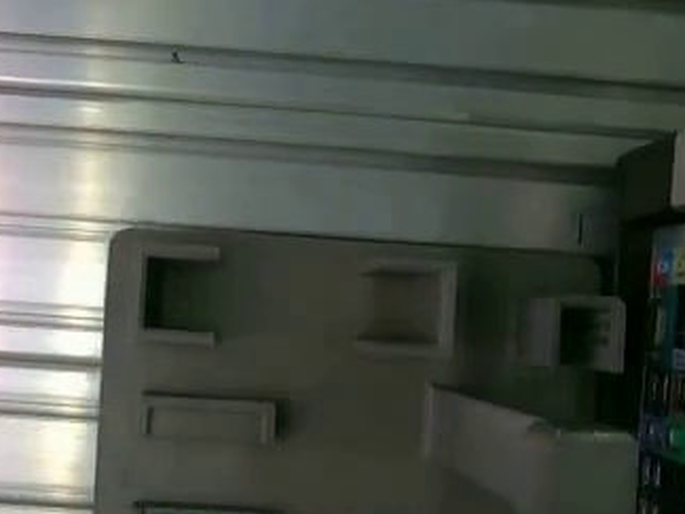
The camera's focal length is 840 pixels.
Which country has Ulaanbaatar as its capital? Mongolia
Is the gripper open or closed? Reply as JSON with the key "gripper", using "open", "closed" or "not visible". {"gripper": "not visible"}
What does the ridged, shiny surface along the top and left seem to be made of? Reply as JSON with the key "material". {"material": "metal"}
Now find how far the grey moulded fixture at x=349, y=402 is from the spot at pixel x=398, y=443. 0.027 m.
Say whether the grey moulded fixture at x=349, y=402 is located less than 0.5 m from the camera that shot this. True or false? True.
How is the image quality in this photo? The photo is somewhat blurry and dim, with brighter glare on the left side.
Estimate the distance between the camera and the spot at pixel x=398, y=443. 0.364 m.
